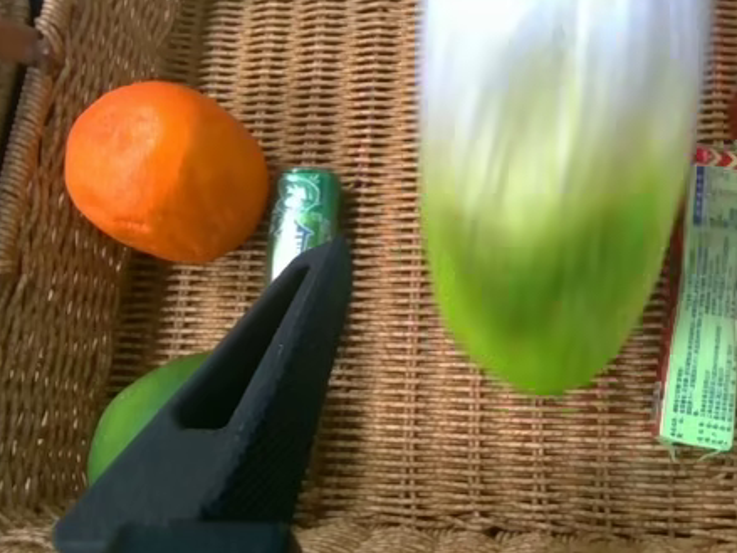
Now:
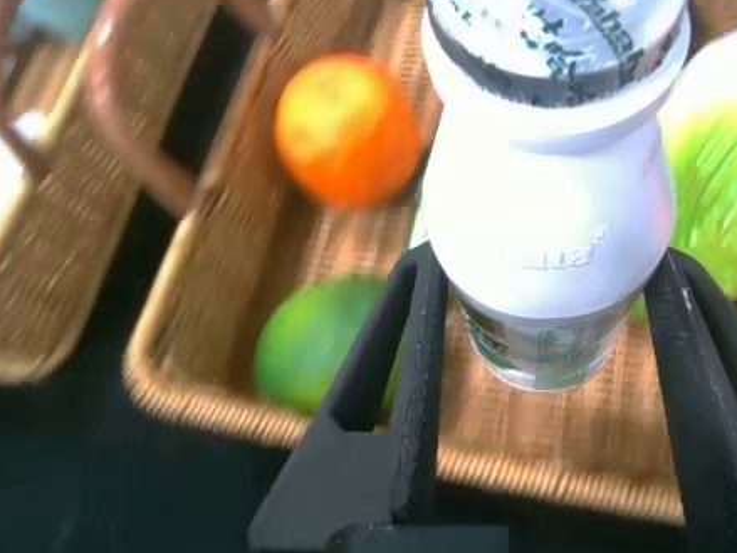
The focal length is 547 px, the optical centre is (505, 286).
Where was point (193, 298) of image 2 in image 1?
[5, 412]
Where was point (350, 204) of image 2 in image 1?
[189, 260]
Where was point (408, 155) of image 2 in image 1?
[252, 187]
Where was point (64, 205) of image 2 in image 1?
out of view
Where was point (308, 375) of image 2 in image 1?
hidden
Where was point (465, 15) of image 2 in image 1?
out of view
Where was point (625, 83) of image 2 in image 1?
moved
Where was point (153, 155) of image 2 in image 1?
out of view
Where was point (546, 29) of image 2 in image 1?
out of view
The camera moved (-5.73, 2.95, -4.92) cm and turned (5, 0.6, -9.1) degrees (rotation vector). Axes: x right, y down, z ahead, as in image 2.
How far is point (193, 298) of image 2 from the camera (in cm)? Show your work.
Same point in image 1: (5, 412)
Lens distortion: small
Corrected for the turn = (5, 412) rotated by (-5, -0.6, 9.1) degrees = (-33, 380)
Disparity in x = -33 - 193 = -226 px
Pixels from centre = -33 - 505 = -538 px
Depth = (focal length · move right - pixels from centre · move ahead) / disparity = (547 · (-5.73) - (-538) · (-4.92)) / (-226) = (-3134.31 - 2646.96) / (-226) = -5781.27 / (-226) = 25.6 cm
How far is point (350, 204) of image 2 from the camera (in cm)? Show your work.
Same point in image 1: (189, 260)
Lens distortion: small
Corrected for the turn = (189, 260) rotated by (-5, -0.6, 9.1) degrees = (187, 257)
Disparity in x = 187 - 350 = -163 px
Pixels from centre = 187 - 505 = -318 px
Depth = (focal length · move right - pixels from centre · move ahead) / disparity = (547 · (-5.73) - (-318) · (-4.92)) / (-163) = (-3134.31 - 1564.56) / (-163) = -4698.87 / (-163) = 28.8 cm
